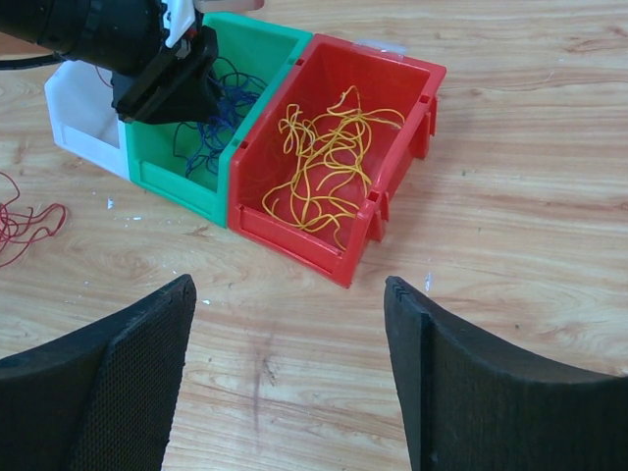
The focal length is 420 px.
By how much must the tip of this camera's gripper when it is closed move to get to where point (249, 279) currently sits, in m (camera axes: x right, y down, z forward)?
(-0.049, 0.020, 0.225)

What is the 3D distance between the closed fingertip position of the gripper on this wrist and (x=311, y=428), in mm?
210

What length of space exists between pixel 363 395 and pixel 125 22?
0.995 ft

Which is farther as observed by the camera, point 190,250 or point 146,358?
point 190,250

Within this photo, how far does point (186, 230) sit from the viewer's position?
0.408 m

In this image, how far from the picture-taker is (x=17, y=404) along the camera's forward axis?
57 mm

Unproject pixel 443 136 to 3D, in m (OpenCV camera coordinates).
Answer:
(0.119, -0.091, 0.389)

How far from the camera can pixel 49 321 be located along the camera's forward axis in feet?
1.318

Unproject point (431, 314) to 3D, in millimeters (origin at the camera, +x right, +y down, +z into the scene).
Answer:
(29, 20, 105)

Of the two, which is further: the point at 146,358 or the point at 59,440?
the point at 146,358

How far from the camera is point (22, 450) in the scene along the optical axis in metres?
0.060

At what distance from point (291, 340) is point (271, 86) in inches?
8.31

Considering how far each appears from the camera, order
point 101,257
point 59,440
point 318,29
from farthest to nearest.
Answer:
point 318,29 > point 101,257 > point 59,440

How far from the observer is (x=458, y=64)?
417 millimetres

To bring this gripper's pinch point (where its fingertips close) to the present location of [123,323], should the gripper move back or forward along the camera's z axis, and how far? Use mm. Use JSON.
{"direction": "back", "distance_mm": 52}

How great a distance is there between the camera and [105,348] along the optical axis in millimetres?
83

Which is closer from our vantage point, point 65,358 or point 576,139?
point 65,358

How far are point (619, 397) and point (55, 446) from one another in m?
0.078

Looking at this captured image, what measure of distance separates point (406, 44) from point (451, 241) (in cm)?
22.5

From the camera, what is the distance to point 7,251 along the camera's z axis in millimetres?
448

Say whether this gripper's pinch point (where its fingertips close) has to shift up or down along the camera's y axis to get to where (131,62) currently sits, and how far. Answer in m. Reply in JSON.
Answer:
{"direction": "up", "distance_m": 0.134}

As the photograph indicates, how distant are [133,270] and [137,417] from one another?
0.333m

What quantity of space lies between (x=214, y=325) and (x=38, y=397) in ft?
1.020

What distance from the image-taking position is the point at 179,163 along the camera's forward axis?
1.397 ft

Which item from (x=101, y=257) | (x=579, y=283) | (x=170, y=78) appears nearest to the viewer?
(x=170, y=78)

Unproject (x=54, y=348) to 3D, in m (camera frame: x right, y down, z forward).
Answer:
(-0.052, 0.023, 0.083)

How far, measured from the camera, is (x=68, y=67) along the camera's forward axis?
1.385 ft
